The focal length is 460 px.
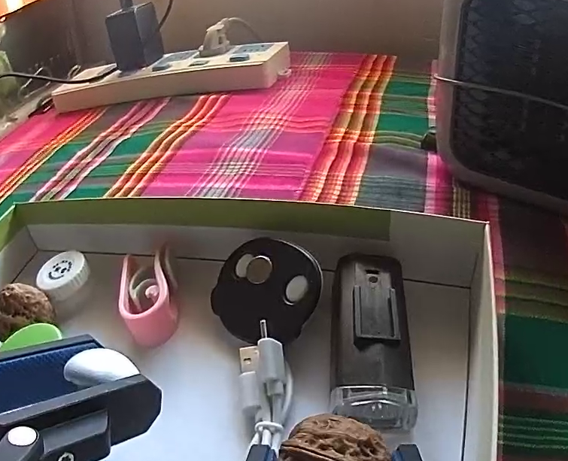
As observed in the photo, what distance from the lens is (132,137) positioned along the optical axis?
355mm

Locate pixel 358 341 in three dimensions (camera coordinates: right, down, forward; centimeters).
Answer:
(2.3, 3.4, 14.0)

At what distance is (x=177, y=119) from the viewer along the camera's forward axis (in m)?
0.372

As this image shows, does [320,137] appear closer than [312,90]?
Yes

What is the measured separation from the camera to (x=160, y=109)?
403 millimetres

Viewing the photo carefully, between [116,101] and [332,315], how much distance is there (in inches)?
14.97

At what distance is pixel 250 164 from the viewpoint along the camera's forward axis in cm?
28.7

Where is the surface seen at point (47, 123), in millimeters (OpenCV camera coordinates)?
(-255, -129, 453)

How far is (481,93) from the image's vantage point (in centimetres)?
20.4

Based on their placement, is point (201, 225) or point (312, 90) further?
point (312, 90)

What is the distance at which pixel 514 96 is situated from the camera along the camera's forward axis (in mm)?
195

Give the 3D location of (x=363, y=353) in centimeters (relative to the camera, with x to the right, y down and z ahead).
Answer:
(2.5, 3.7, 13.7)

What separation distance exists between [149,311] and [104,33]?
593mm

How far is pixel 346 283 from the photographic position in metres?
0.164

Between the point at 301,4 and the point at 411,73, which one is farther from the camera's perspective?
the point at 301,4

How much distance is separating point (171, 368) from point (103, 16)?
0.614 metres

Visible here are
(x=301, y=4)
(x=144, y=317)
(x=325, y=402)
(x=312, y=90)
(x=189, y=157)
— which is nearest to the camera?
(x=325, y=402)

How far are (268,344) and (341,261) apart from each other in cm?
4.6

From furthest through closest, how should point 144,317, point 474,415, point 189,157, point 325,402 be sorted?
point 189,157
point 144,317
point 325,402
point 474,415

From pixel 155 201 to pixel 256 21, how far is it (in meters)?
0.433

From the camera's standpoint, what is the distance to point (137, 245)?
21.9cm

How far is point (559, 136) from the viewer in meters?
0.191

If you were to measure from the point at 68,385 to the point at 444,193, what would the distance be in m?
0.201
